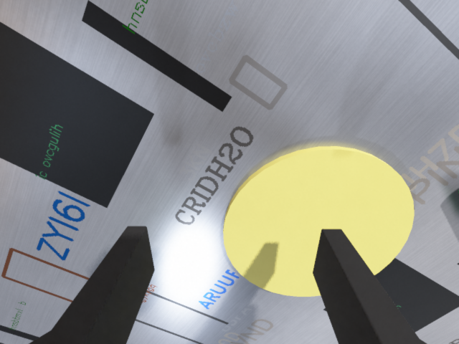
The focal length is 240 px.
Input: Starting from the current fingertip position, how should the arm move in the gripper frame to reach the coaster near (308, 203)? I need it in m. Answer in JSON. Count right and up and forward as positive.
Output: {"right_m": 0.037, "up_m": 0.003, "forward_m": 0.030}
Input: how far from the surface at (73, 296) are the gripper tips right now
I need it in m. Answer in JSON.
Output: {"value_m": 0.134}
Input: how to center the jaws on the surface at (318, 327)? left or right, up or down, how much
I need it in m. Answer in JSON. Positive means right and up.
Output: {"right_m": 0.062, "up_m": -0.106}
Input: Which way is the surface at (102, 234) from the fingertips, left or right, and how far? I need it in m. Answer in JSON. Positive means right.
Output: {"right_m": -0.074}
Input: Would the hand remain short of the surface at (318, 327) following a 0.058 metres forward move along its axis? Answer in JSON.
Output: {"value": false}
